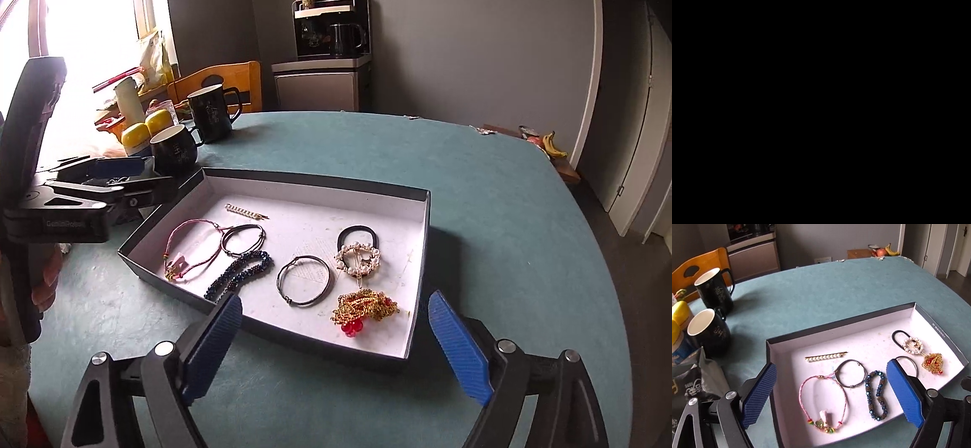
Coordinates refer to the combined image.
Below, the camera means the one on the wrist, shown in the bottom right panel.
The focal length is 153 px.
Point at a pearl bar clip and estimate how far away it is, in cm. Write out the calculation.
Position in the image: (826, 357)
Edges: (805, 359), (845, 355)
Span in pixels = sqrt((845 - 805)^2 + (359 - 355)^2) = 40 px
Actual span ≈ 6.5 cm
Depth = focal length * actual span / span in pixels = 153 * 6.5 / 40 = 24.9 cm
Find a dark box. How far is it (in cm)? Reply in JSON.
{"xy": [839, 327], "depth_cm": 25.6}
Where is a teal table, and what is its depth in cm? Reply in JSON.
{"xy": [832, 289], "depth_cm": 39.1}
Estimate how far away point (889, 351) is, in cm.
24.4
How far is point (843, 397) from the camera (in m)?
0.193
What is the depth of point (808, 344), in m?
0.257
